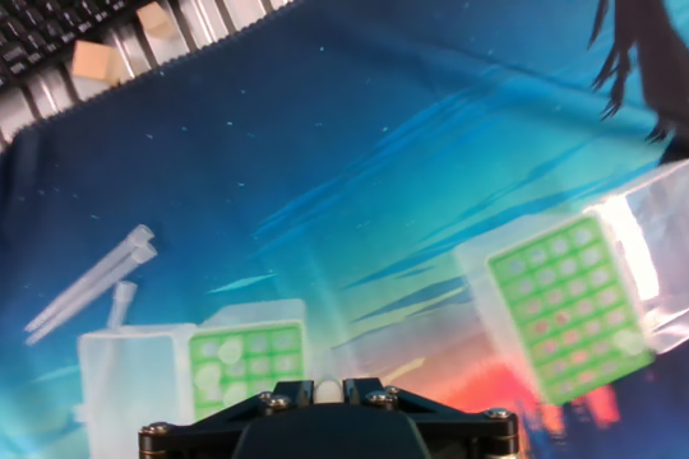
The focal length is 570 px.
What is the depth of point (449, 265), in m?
0.563
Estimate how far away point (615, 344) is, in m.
0.434
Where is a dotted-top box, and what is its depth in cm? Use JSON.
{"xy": [556, 276], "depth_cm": 43.0}
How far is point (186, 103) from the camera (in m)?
0.546
